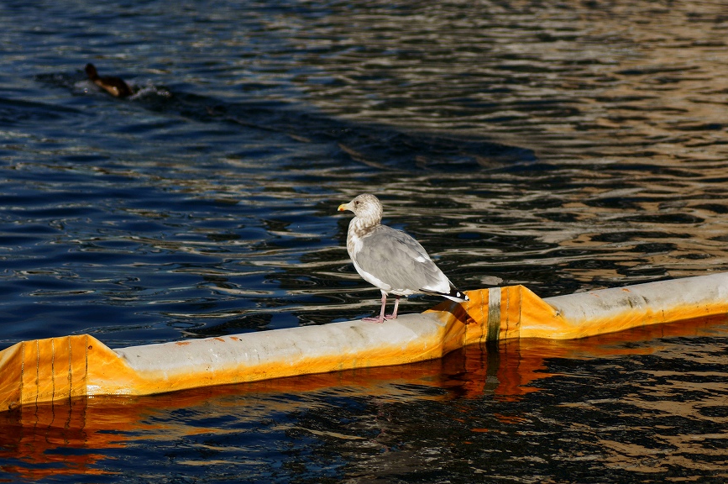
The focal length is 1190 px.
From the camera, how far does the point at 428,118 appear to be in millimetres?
18968

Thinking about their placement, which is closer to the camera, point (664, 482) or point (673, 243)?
point (664, 482)

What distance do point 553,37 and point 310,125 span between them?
29.9 feet

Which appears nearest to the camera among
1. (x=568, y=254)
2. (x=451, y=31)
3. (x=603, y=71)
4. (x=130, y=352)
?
(x=130, y=352)

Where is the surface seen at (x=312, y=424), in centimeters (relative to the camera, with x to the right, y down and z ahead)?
(-37, 133, 868)

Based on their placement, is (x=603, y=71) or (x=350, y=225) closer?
(x=350, y=225)

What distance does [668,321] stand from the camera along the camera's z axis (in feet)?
35.7

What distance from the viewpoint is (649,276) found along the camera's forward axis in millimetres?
12001

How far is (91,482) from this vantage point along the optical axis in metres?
7.67

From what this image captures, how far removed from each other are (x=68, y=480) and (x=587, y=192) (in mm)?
9092

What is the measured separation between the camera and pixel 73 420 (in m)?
8.67

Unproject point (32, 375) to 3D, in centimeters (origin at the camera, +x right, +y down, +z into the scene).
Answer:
(-244, 98, 875)

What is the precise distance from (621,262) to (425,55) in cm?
1235

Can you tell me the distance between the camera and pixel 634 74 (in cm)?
2216

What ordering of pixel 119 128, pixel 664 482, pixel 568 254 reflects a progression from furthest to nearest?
pixel 119 128 → pixel 568 254 → pixel 664 482

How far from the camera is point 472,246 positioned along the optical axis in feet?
42.7

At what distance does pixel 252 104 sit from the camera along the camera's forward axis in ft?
64.8

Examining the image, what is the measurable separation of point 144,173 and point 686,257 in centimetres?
736

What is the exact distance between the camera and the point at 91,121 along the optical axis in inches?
740

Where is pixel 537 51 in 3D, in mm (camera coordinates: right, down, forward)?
(3554, -3889, 24318)

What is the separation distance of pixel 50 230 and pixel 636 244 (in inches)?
258

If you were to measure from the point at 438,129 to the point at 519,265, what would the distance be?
624 centimetres

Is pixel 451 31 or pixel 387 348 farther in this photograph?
pixel 451 31
